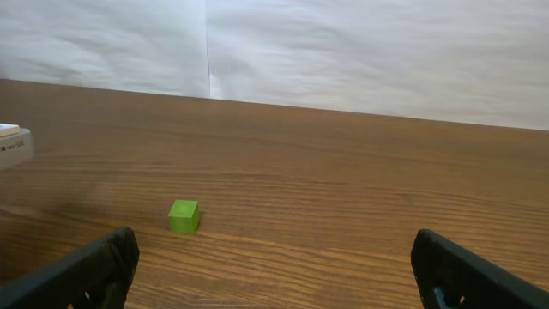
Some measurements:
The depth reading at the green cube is 12 inches.
